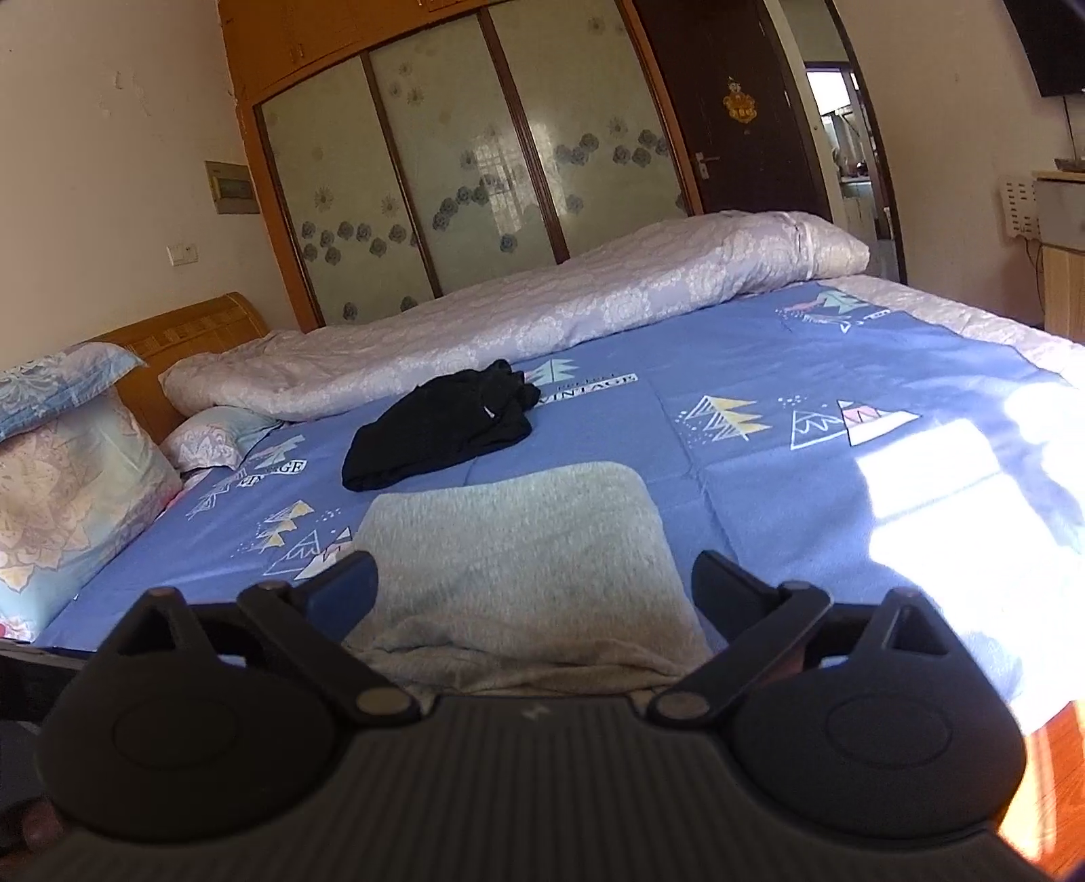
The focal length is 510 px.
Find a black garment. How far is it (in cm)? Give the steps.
Pixel: (441, 423)
Endpoints: (346, 454), (539, 390)
Apparent span = √((539 − 346)² + (454 − 390)²) = 203 px
True span ≈ 29.7 cm
Distance = focal length × true span ÷ apparent span = 510 × 29.7 ÷ 203 = 74.6 cm
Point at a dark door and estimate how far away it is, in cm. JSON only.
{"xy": [738, 114], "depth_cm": 217.3}
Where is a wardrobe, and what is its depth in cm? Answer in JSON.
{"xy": [461, 182], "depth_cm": 219.7}
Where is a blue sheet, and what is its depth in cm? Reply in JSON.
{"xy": [779, 475], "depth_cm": 40.8}
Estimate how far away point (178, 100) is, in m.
1.475
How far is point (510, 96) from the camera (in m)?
2.020
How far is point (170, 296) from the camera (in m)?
1.472
